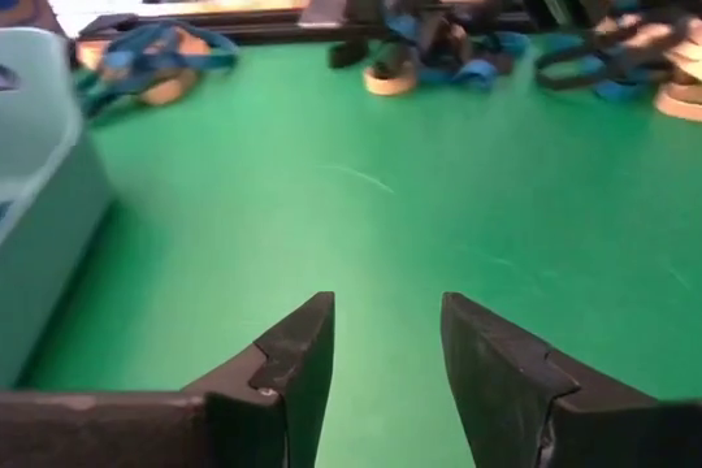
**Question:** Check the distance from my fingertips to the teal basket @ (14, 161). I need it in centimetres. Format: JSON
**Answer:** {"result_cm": 37.0}

